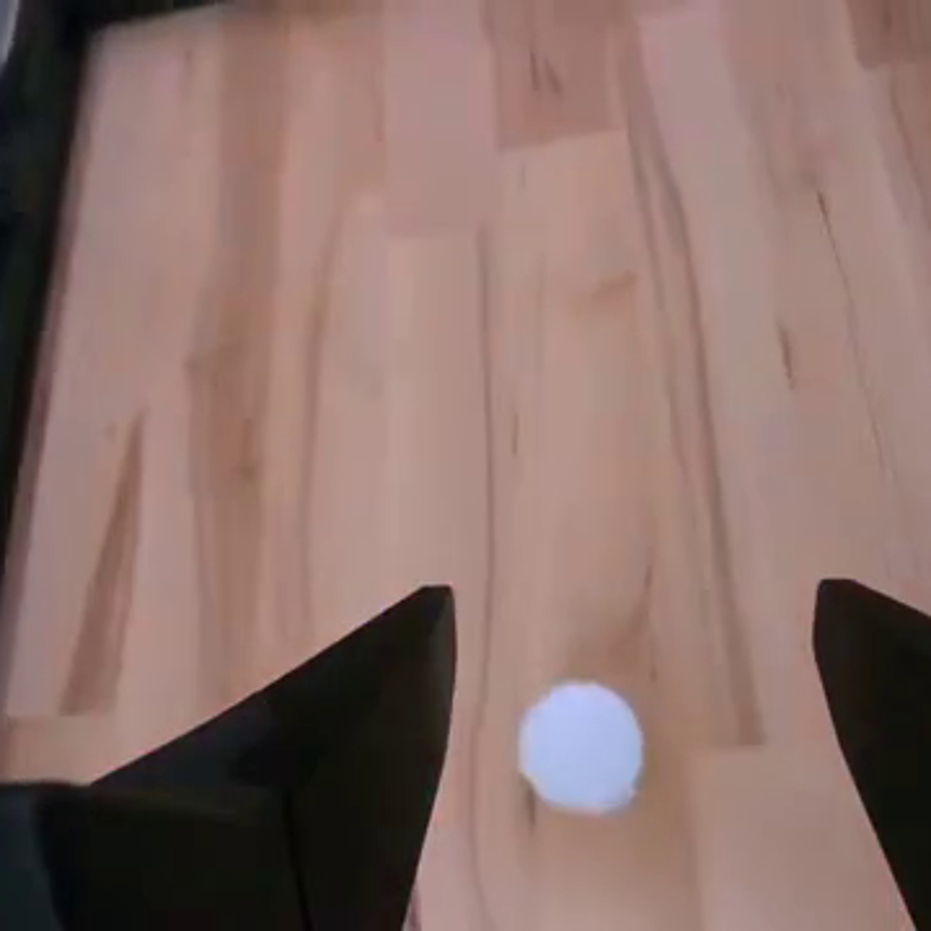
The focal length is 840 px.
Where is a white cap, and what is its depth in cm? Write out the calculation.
Pixel: (583, 735)
Edges: (581, 684), (581, 813)
Size in the image = 813 - 684 = 129 px
Physical size ≈ 2.7 cm
Distance = focal length × physical size / size in the image = 840 × 2.7 / 129 = 17.6 cm
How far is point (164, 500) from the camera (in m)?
0.292
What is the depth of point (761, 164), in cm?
29.0
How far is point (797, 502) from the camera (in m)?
0.251
